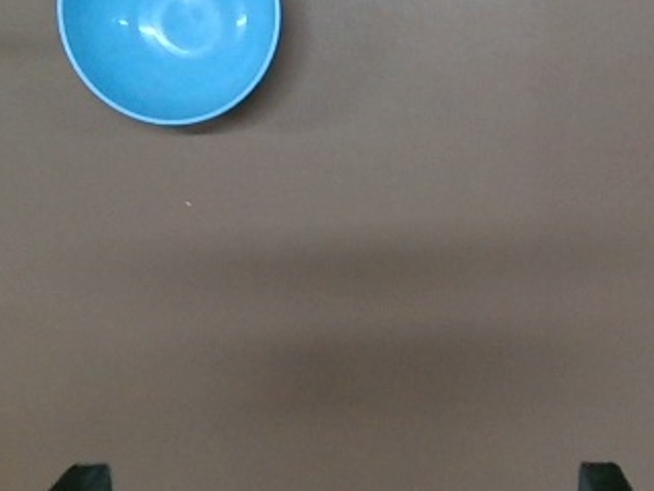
Let me know the depth of point (58, 143). I need it in inches. Return JSON.
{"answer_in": 21.7}
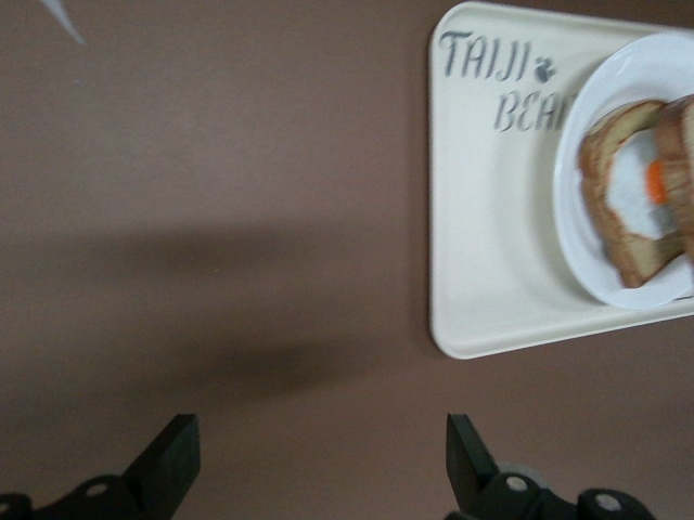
Let me know the depth of point (582, 112). I need it in inches. Return JSON.
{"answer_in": 13.3}
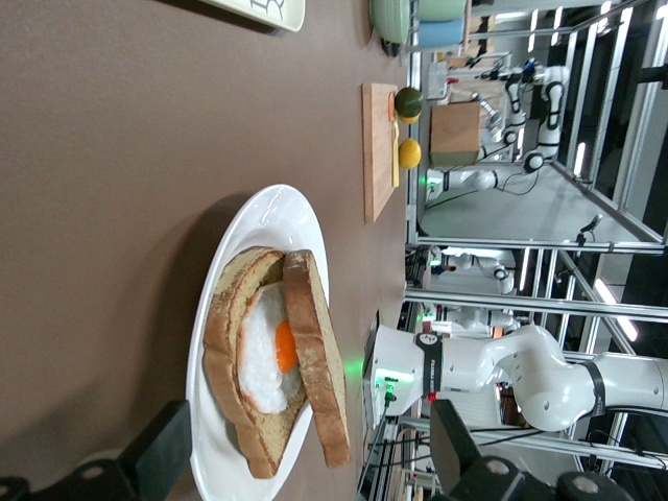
Let me know the depth of point (103, 207). I need it in inches. Return JSON.
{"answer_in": 6.8}
